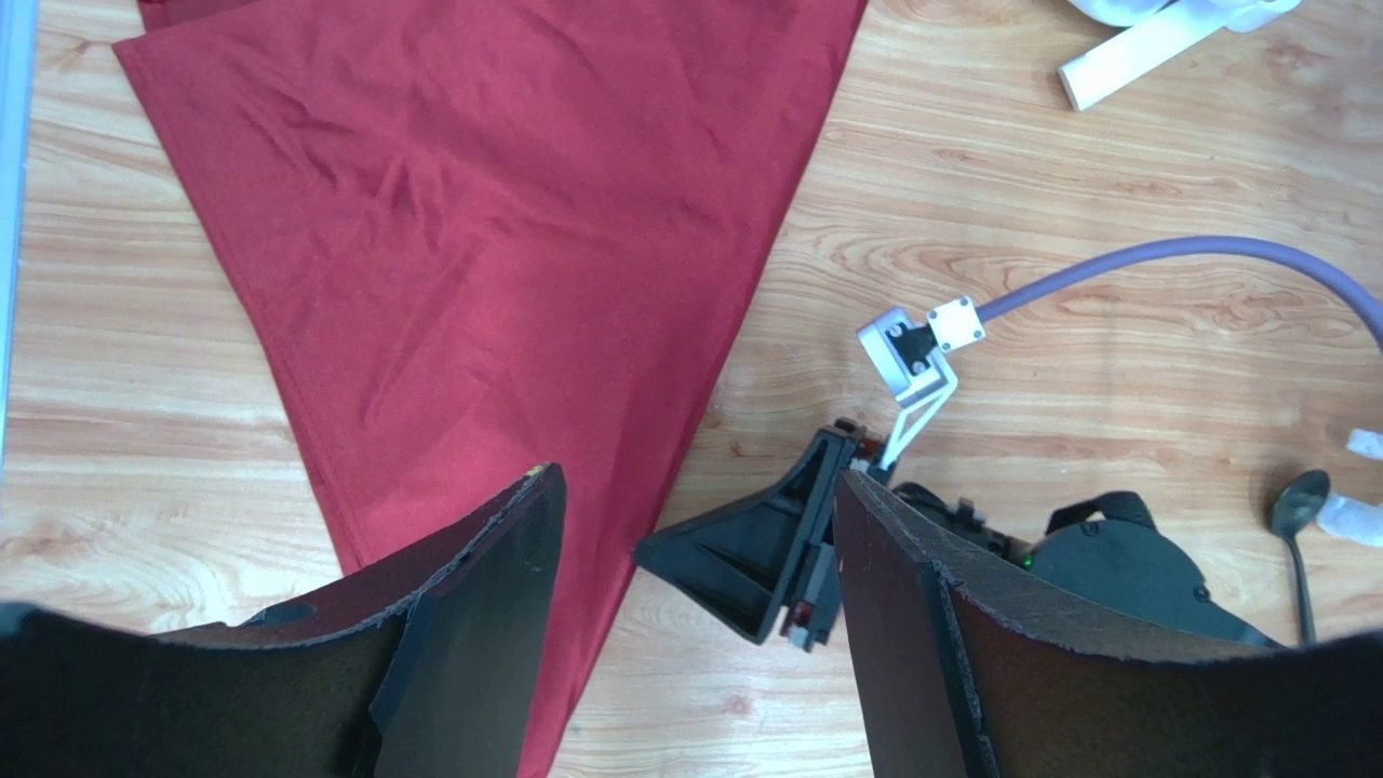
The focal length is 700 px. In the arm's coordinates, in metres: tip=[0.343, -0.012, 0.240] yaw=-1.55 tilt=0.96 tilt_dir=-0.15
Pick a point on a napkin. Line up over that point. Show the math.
Napkin: at (486, 244)
Where the gripper would land: (599, 460)
Gap right in the picture ≈ -0.060 m
Gap up in the picture ≈ 0.110 m
Picture right, in the arm's axes = (cos(yaw), sin(yaw)) = (cos(-1.55), sin(-1.55)) = (0.021, -1.000)
Picture up, in the arm's axes = (-sin(yaw), cos(yaw)) = (1.000, 0.021)
Move = gap right × picture right + gap up × picture up = -0.060 × (0.021, -1.000) + 0.110 × (1.000, 0.021) = (0.109, 0.062) m
New position = tip + move = (0.343, -0.012) + (0.109, 0.062) = (0.452, 0.050) m
Distance to move = √(0.109² + 0.062²) = 0.125 m
Lined up already (within 0.02 m)? 0.125 ≥ 0.02, so no
